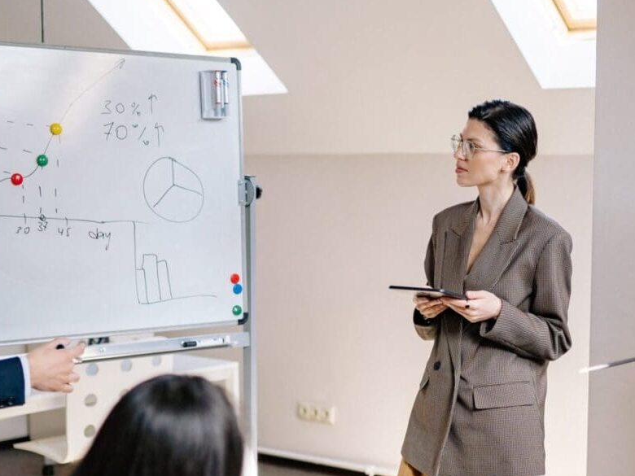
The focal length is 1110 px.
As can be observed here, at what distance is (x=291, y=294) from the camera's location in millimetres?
5530

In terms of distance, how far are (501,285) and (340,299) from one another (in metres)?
2.66

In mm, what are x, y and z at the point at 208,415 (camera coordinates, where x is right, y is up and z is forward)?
(-111, -182, 1143)

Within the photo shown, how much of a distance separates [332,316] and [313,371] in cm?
30

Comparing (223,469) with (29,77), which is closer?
(223,469)

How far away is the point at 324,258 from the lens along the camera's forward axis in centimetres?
538

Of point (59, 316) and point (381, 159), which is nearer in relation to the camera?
point (59, 316)

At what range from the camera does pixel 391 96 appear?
15.2ft

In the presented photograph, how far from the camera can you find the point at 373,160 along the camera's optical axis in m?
5.15

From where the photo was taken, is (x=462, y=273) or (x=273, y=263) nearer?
(x=462, y=273)

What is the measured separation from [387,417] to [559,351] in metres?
2.55

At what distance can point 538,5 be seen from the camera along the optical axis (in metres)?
4.13

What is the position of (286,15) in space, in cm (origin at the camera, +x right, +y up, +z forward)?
(-12, 88, 450)

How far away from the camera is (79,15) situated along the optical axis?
5.04 metres

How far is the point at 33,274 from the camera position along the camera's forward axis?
2.86 meters

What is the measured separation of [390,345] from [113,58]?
2496 mm

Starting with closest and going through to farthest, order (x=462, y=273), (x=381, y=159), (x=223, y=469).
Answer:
(x=223, y=469) → (x=462, y=273) → (x=381, y=159)

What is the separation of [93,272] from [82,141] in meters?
0.34

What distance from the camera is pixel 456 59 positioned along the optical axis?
4244 mm

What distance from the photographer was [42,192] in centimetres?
288

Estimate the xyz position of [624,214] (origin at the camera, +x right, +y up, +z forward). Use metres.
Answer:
(0.72, 0.06, 2.57)

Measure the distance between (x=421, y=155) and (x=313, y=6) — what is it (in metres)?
0.90

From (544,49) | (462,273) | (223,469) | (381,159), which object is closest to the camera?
(223,469)
